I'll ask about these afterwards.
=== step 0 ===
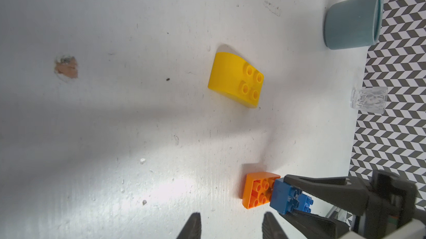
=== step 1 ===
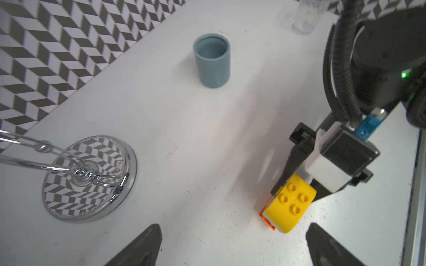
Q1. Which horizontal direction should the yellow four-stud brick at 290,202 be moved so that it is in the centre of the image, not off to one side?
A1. Left

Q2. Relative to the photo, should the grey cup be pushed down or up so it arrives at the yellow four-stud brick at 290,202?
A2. Down

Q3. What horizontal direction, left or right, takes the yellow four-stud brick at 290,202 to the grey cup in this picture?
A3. Left

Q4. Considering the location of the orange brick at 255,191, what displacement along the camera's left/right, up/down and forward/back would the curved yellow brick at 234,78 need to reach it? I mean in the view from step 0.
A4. Right by 2.7 cm / down by 11.3 cm / forward by 4.3 cm

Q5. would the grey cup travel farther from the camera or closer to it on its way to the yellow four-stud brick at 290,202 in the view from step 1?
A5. Closer

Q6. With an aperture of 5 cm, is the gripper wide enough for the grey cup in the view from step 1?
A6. No

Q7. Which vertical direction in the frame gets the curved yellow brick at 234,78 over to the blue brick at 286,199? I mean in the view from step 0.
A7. Down

